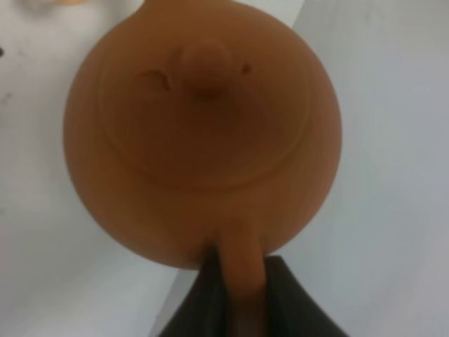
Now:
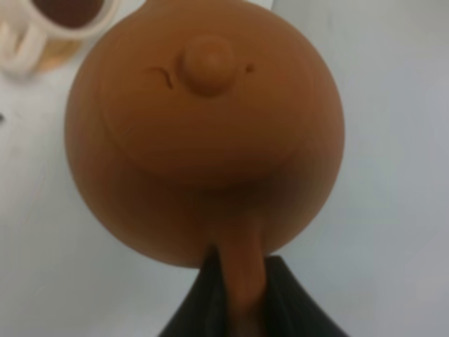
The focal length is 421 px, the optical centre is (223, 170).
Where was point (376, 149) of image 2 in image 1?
[391, 162]
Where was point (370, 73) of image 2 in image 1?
[399, 80]
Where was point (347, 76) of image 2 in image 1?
[373, 79]
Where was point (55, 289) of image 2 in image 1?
[22, 269]
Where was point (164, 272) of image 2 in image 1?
[142, 258]
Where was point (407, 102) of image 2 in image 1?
[434, 119]
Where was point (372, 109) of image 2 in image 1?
[395, 120]
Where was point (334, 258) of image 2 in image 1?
[325, 269]
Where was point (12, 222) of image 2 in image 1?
out of view
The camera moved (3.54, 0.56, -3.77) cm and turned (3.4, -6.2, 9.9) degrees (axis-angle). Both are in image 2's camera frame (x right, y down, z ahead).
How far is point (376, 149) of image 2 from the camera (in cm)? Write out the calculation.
Same point in image 1: (391, 162)
Lens distortion: small
Without the rotation = (391, 162) rotated by (-3.4, 6.2, -9.9) degrees = (444, 153)
Disparity in x = 444 − 376 = 68 px
Pixels from centre = 444 − 223 = 221 px
Depth = (focal length × move right − pixels from centre × move ahead) ÷ disparity = (421 × 3.54 − 221 × (-3.77)) ÷ 68 = (1490.34 − (-833.17)) ÷ 68 = 2323.51 ÷ 68 = 34.2 cm
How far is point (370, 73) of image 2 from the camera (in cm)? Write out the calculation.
Same point in image 1: (399, 80)
Lens distortion: small
Without the rotation = (399, 80) rotated by (-3.4, 6.2, -9.9) degrees = (435, 68)
Disparity in x = 435 − 370 = 65 px
Pixels from centre = 435 − 223 = 212 px
Depth = (focal length × move right − pixels from centre × move ahead) ÷ disparity = (421 × 3.54 − 212 × (-3.77)) ÷ 65 = (1490.34 − (-799.24)) ÷ 65 = 2289.58 ÷ 65 = 35.2 cm
